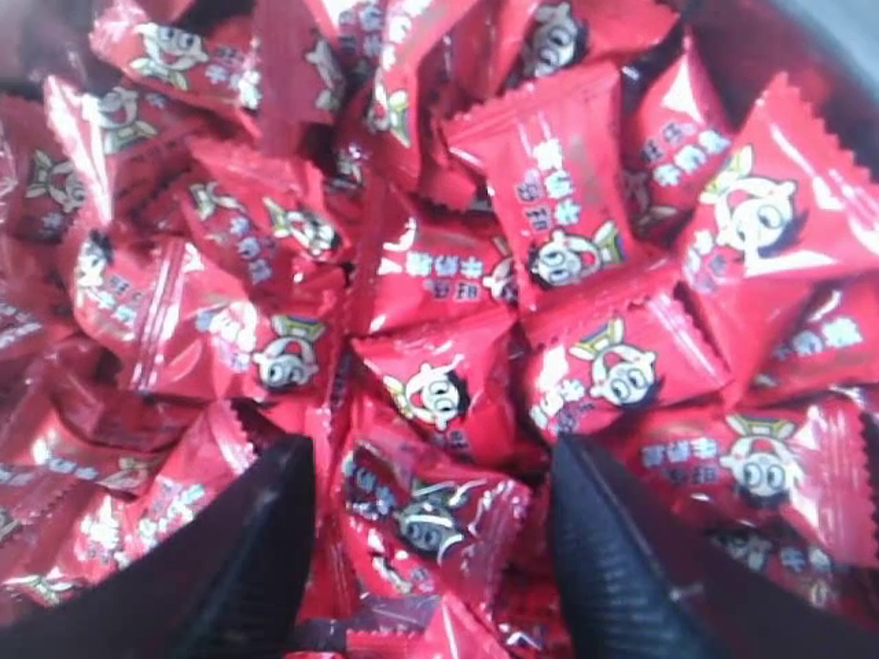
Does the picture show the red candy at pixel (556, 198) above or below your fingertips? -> Above.
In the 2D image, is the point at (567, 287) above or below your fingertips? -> Above.
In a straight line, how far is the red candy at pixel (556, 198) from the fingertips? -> Approximately 5.4 cm.
